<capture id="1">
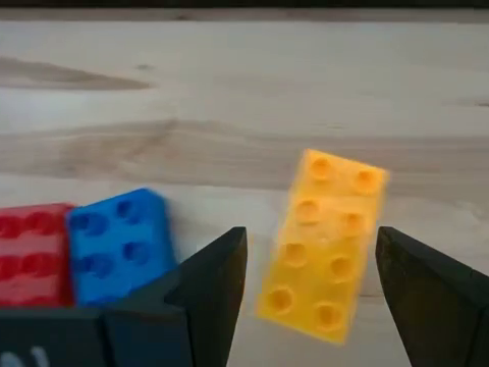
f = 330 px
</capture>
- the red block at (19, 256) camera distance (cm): 12.4
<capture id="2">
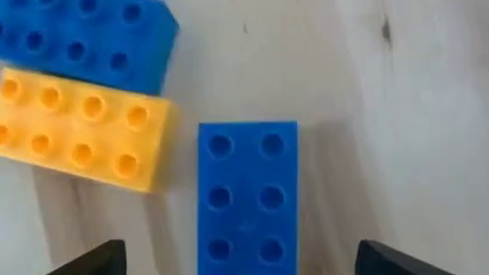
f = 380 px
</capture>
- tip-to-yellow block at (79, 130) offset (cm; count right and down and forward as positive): (-5.2, -3.0, +2.8)
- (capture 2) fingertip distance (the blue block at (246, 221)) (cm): 1.1
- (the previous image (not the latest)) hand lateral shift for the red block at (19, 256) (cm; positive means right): -11.1
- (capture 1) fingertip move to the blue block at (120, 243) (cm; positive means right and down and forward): (-7.1, +0.7, +1.1)
